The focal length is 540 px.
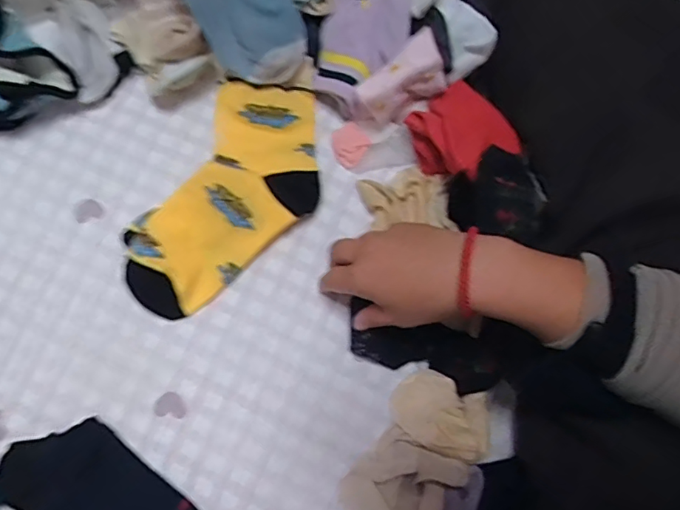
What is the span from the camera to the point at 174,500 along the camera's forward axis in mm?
436

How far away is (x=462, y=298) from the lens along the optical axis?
0.346m

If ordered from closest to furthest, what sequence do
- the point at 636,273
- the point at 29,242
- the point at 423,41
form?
the point at 636,273, the point at 423,41, the point at 29,242

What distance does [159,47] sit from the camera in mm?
476

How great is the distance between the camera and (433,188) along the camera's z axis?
0.474 metres

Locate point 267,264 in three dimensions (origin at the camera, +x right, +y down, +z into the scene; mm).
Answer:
(-63, 8, 473)

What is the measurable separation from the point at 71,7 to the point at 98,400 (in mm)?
342

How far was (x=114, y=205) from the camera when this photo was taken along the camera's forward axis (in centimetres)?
48.5

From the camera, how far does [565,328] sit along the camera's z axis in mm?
338

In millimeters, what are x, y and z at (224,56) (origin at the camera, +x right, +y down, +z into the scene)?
(-97, -168, 457)

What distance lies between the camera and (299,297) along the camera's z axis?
1.541ft

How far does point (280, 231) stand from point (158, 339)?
0.451 feet

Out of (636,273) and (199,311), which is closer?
(636,273)

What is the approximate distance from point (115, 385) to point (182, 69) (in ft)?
0.901

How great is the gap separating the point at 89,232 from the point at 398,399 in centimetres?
30.6

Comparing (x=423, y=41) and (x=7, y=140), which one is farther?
(x=7, y=140)

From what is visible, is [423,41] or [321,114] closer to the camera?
[423,41]

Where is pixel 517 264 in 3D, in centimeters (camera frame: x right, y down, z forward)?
(11.6, 0.6, 34.8)

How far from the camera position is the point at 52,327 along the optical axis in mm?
465

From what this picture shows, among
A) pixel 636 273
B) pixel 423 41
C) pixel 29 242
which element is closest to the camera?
pixel 636 273

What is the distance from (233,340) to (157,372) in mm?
67

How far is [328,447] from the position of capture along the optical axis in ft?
1.466

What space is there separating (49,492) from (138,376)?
0.345 feet
